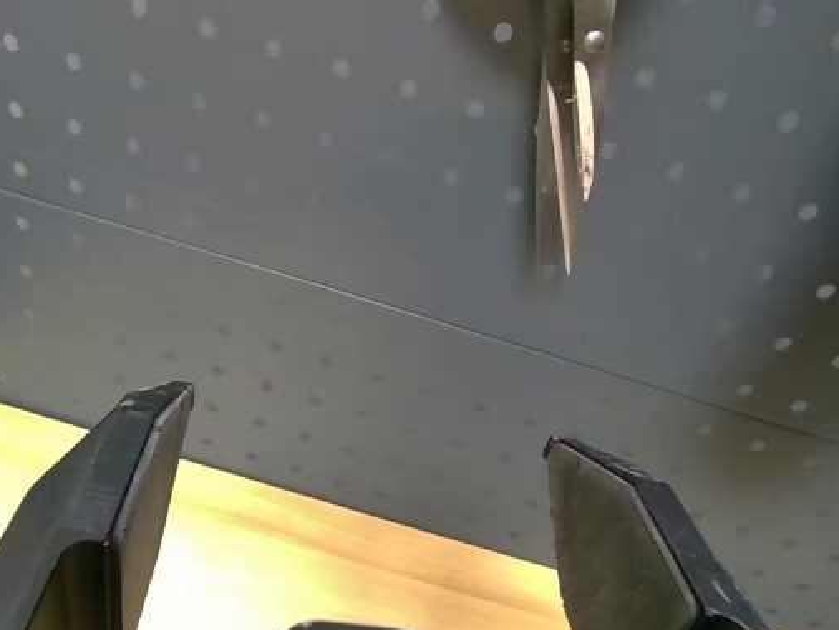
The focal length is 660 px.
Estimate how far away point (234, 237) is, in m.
0.262
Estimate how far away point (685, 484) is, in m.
0.298
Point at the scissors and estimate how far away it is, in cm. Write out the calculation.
Position in the image: (572, 156)
Opposite edges: (536, 130), (598, 137)
Size in pixels = √((598 - 536)² + (137 - 130)²) = 62 px
Actual size ≈ 1.9 cm
Distance from the camera = focal length · actual size / size in pixels = 660 · 1.9 / 62 = 20.2 cm
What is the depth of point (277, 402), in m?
0.311
